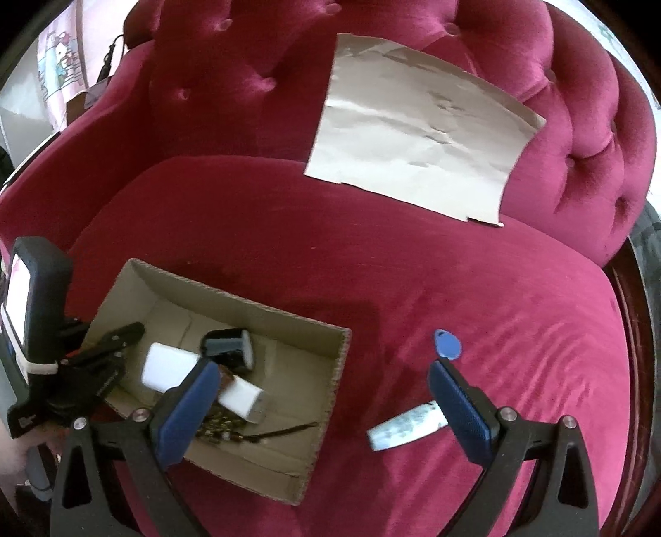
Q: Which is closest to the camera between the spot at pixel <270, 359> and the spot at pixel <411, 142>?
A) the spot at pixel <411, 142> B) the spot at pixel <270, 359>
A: B) the spot at pixel <270, 359>
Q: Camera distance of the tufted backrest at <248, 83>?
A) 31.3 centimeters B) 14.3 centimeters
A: A) 31.3 centimeters
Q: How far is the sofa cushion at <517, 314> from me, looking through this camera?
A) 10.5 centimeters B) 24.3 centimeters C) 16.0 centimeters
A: B) 24.3 centimeters
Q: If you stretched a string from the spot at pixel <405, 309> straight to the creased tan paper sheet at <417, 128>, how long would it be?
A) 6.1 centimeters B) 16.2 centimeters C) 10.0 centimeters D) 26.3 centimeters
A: D) 26.3 centimeters
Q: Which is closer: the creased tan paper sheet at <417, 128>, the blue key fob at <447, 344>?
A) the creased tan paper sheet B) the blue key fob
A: B) the blue key fob
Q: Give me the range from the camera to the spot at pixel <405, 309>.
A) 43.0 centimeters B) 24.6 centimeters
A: B) 24.6 centimeters
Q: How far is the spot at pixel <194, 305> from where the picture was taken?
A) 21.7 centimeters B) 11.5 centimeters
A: A) 21.7 centimeters
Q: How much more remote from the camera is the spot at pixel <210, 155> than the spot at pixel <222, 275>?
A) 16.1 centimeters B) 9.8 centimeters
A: A) 16.1 centimeters
